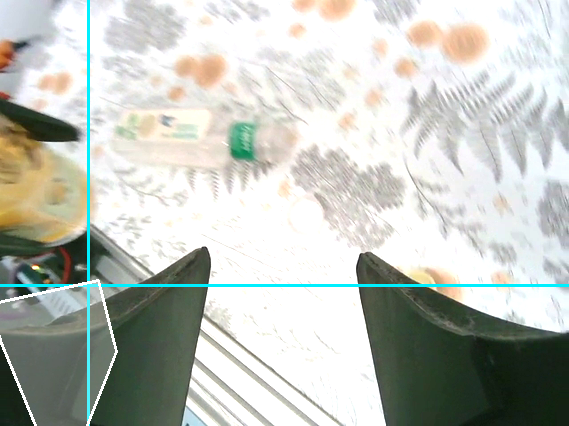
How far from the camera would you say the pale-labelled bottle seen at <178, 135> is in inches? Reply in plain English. Depth: 14.4 inches.
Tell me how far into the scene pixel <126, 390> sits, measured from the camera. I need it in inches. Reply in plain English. Around 2.9 inches.
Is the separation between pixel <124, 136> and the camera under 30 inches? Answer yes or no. Yes
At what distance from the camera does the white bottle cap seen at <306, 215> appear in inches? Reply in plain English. Maybe 14.3 inches.
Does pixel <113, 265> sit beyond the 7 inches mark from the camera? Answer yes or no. Yes
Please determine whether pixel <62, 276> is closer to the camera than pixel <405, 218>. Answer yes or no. No
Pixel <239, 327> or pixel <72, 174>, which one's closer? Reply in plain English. Pixel <72, 174>, I think.
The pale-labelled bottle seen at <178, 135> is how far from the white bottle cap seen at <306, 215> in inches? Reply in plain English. That's roughly 6.2 inches.
